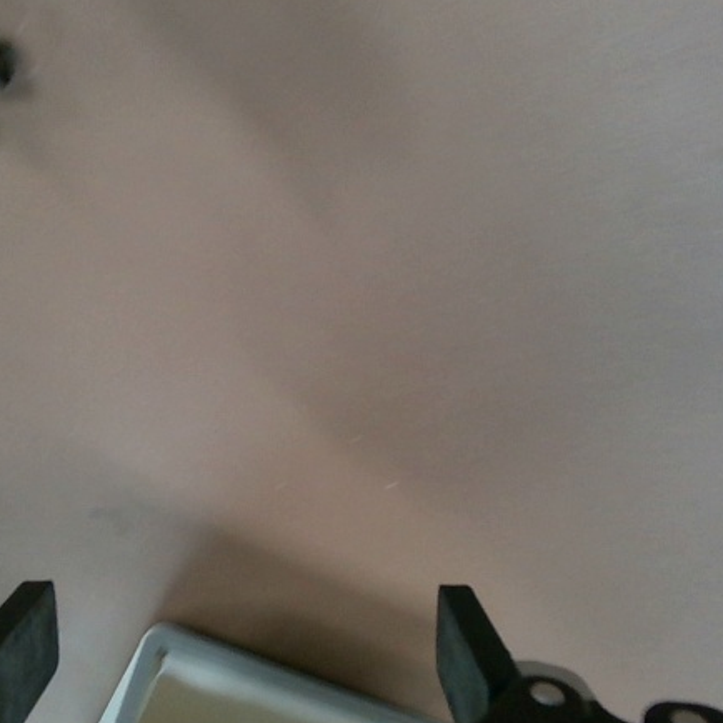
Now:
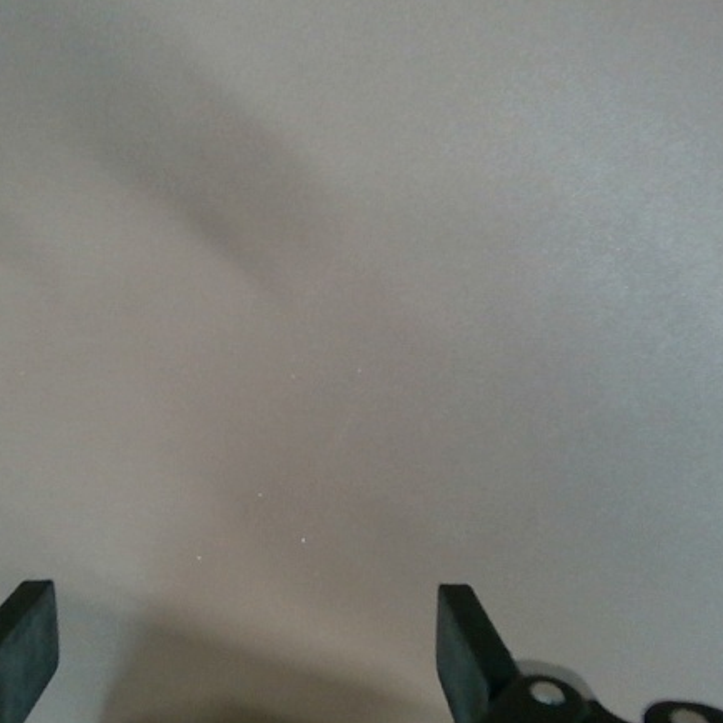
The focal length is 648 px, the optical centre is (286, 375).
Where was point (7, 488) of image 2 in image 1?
[95, 396]
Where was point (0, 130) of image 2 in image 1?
[127, 21]
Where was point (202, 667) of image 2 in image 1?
[265, 576]
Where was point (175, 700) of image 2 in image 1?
[235, 600]
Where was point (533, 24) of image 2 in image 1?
out of view
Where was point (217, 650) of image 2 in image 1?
[282, 564]
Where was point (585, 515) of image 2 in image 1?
[689, 498]
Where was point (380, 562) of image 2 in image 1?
[463, 511]
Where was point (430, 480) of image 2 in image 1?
[535, 444]
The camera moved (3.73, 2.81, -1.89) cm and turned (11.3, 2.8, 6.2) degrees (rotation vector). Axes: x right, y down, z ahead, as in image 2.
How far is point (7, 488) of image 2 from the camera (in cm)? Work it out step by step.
Same point in image 1: (95, 396)
Lens distortion: small
Corrected for the turn = (95, 396) rotated by (-11.3, -2.8, -6.2) degrees = (64, 551)
Disparity in y = 551 - 488 = 63 px
Pixels from centre = 551 - 375 = 176 px
Depth = (focal length * move down - pixels from centre * move ahead) / disparity = (648 * 2.81 - 176 * (-1.89)) / 63 = (1820.88 - (-332.64)) / 63 = 2153.52 / 63 = 34.2 cm
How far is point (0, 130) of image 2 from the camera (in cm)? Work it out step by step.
Same point in image 1: (127, 21)
Lens distortion: small
Corrected for the turn = (127, 21) rotated by (-11.3, -2.8, -6.2) degrees = (79, 188)
Disparity in x = 79 - 0 = 79 px
Pixels from centre = 79 - 286 = -207 px
Depth = (focal length * move right - pixels from centre * move ahead) / disparity = (648 * 3.73 - (-207) * (-1.89)) / 79 = (2417.04 - 391.23) / 79 = 2025.81 / 79 = 25.6 cm
